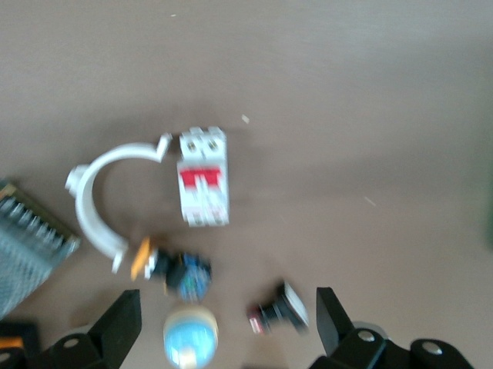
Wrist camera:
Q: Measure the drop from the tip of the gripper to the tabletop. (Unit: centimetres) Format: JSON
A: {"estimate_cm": 15.5}
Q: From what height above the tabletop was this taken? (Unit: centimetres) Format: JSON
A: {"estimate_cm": 28.9}
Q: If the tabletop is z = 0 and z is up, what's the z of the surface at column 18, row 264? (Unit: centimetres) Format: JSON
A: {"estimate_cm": 4.1}
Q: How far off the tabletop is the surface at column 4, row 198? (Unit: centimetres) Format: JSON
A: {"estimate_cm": 1.6}
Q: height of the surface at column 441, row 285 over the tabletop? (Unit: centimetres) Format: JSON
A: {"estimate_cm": 0.0}
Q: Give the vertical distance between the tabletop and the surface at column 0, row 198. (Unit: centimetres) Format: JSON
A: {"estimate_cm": 1.8}
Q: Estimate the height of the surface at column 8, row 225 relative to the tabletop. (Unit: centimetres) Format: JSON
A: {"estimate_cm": 3.2}
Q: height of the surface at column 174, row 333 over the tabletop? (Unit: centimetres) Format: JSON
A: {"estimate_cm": 2.9}
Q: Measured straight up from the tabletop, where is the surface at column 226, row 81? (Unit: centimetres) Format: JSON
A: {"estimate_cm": 0.0}
